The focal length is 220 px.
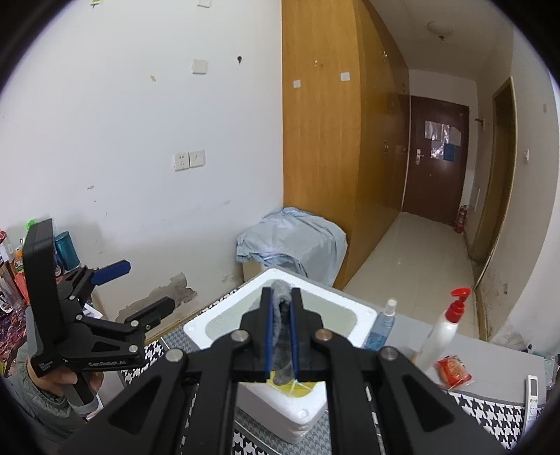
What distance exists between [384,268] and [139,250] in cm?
195.6

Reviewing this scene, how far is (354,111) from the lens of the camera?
1060 millimetres

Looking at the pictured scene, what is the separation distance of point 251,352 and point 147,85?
1.117m

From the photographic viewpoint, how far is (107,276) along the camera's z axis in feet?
0.632

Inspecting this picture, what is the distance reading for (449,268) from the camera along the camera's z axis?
176.2 cm

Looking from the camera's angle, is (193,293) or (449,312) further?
(193,293)

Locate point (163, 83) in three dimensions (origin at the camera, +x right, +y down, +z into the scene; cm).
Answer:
(-55.3, -73.6, 70.5)

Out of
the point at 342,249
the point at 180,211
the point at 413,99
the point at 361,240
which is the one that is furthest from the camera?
the point at 413,99

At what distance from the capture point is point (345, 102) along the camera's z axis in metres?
1.065

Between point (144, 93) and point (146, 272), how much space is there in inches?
35.09

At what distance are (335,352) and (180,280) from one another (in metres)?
1.252

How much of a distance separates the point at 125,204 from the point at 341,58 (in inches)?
57.15

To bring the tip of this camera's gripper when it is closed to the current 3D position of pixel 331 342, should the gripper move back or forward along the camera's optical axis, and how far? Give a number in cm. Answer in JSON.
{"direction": "back", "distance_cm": 5.9}

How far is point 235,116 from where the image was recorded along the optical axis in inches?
43.13

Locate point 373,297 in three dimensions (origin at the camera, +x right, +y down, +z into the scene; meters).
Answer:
(0.730, 0.466, 1.525)

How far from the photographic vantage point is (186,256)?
1.140 metres

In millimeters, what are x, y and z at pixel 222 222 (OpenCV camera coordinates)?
(-353, -93, 1273)

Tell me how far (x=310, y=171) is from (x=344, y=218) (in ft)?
1.307

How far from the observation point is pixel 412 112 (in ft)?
8.325

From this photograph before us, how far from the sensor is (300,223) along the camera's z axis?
146.0 cm

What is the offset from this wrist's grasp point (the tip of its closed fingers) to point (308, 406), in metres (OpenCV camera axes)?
(0.024, 0.109, 0.013)

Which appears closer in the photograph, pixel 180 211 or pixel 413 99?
pixel 180 211

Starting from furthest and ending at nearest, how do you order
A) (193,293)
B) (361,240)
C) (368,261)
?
1. (368,261)
2. (361,240)
3. (193,293)

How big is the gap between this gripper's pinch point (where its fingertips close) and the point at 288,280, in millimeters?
186

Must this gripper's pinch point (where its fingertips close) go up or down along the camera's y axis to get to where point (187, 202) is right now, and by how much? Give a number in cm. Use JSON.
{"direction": "up", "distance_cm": 22.4}

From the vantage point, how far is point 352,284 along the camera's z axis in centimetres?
168.2

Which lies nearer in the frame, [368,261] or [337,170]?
[337,170]
